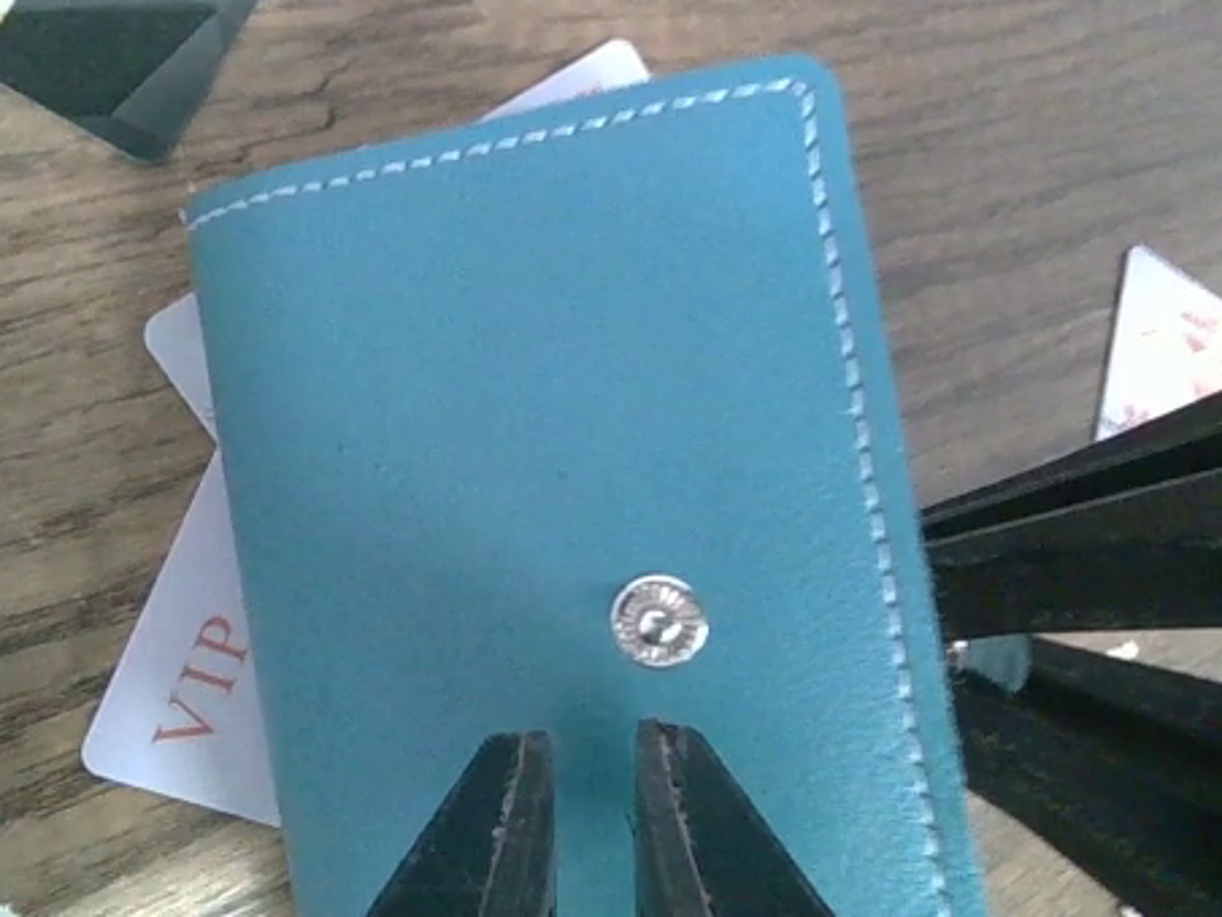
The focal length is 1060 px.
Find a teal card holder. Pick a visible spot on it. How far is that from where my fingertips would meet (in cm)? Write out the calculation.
Where the fingertips would meet: at (596, 793), depth ~ 9.5 cm
Teal card holder: at (539, 358), depth ~ 10.7 cm
Ahead = object depth - fingertip depth = 10.7 - 9.5 = 1.2 cm
Right of the fingertips ~ -0.6 cm
Down from the fingertips ~ -4.0 cm
Straight-line distance = sqrt(ahead**2 + right**2 + down**2) = sqrt(1.2**2 + (-0.6)**2 + (-4.0)**2) = 4.2 cm
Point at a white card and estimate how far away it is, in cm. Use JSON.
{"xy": [179, 729], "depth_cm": 12.6}
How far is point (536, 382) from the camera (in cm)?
10.7
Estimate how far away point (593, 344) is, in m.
0.106
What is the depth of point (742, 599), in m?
0.104
